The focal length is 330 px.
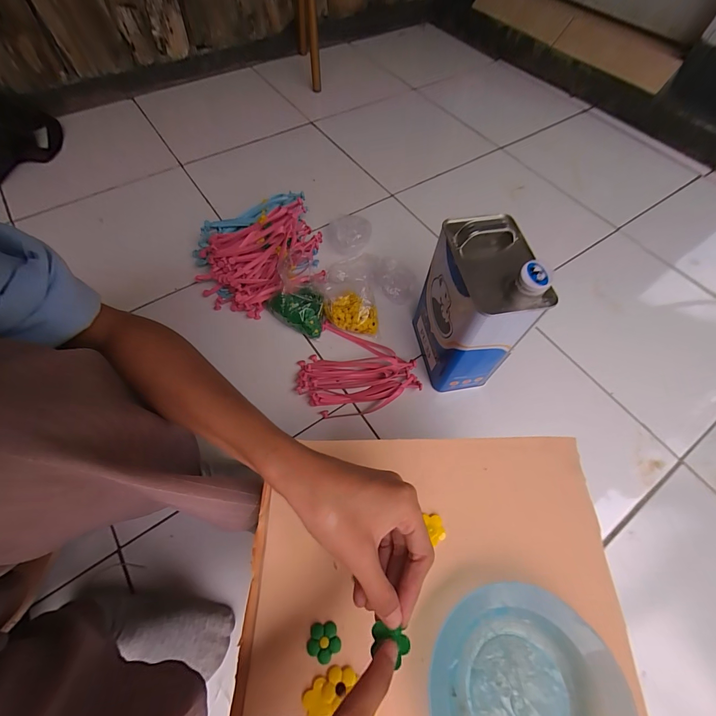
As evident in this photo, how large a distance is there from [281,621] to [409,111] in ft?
4.005

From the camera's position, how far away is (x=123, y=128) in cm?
89.1

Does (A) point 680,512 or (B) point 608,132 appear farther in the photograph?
(B) point 608,132

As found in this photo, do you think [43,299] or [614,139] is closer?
[43,299]

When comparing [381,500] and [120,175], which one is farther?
[120,175]

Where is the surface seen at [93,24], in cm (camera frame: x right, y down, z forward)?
(-65.5, -82.7, 82.8)

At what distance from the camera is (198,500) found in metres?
0.237

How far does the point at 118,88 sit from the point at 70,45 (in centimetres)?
11.1

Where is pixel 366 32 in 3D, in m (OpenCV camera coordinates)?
(0.028, -1.099, 1.128)

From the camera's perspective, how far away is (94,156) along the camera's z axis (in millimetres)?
883

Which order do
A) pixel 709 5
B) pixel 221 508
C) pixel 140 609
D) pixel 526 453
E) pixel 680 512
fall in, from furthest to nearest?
pixel 709 5
pixel 680 512
pixel 140 609
pixel 526 453
pixel 221 508

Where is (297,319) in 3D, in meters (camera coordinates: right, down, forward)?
(-0.112, -0.072, 0.619)

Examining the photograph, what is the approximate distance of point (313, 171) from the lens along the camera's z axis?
3.128 ft

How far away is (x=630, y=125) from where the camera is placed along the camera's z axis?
3.109 feet

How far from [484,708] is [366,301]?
520mm

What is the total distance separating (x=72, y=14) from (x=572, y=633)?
56.39 inches

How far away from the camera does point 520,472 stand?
306 mm

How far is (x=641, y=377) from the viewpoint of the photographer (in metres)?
0.737

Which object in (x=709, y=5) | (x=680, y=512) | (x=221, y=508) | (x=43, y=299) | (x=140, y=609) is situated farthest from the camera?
(x=709, y=5)

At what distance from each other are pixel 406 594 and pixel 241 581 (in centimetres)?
34.7

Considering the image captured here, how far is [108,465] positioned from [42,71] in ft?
3.916

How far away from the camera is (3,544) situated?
16.4 centimetres

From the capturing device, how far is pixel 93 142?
0.880 m
